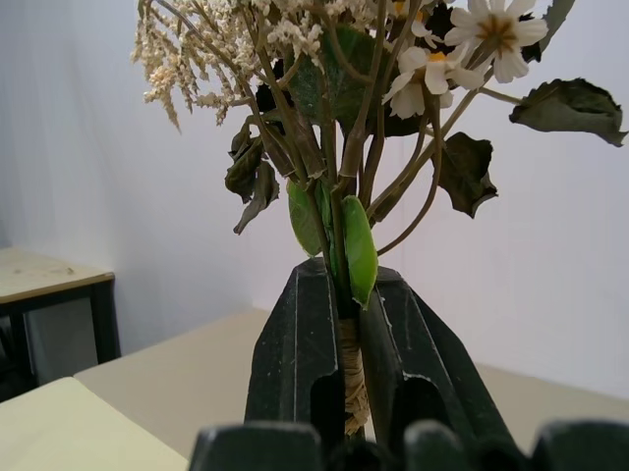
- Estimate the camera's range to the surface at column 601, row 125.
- 11.5 cm or so.
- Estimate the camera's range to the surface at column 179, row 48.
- 10.2 cm or so.
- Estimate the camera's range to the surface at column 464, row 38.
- 9.7 cm or so.
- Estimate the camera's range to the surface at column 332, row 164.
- 9.2 cm or so.
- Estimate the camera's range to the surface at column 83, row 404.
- 55.4 cm or so.
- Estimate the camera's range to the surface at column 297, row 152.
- 9.5 cm or so.
